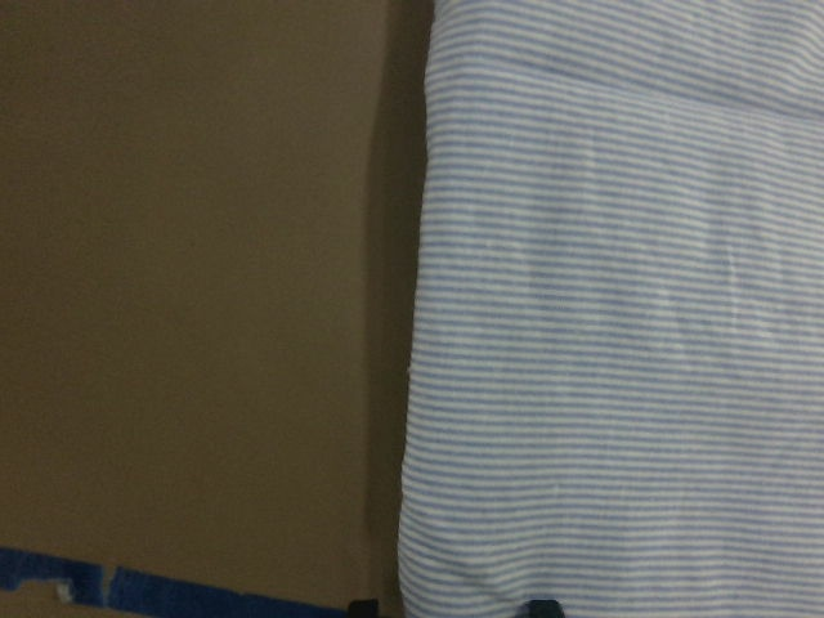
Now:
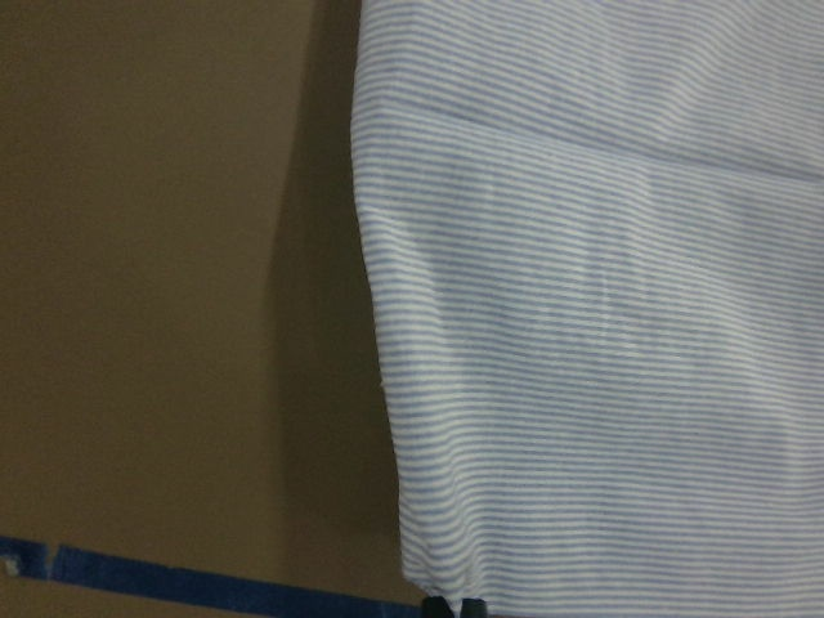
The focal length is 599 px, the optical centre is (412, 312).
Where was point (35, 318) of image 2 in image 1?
[86, 311]
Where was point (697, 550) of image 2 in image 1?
out of view
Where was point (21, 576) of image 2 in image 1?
[74, 603]
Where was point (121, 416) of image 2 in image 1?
[182, 421]
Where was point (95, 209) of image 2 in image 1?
[150, 186]
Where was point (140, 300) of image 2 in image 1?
[201, 289]
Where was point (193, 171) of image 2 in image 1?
[257, 142]
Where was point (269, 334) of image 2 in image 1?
[345, 325]
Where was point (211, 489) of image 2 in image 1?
[284, 504]
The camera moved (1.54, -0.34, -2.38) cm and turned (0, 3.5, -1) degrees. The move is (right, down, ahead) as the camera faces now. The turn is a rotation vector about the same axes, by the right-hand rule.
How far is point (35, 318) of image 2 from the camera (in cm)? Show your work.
Same point in image 1: (86, 311)
Lens distortion: small
Corrected for the turn = (86, 311) rotated by (0, -3.5, 1) degrees = (37, 305)
Disparity in y = 305 - 318 = -13 px
Pixels from centre = 305 - 312 = -7 px
Depth = (focal length * move down - pixels from centre * move ahead) / disparity = (599 * (-0.34) - (-7) * (-2.38)) / (-13) = (-203.66 - 16.66) / (-13) = -220.32 / (-13) = 16.9 cm
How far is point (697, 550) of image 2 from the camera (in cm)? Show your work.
Same point in image 1: out of view, so can't triangulate
Depth ~ 19.4 cm
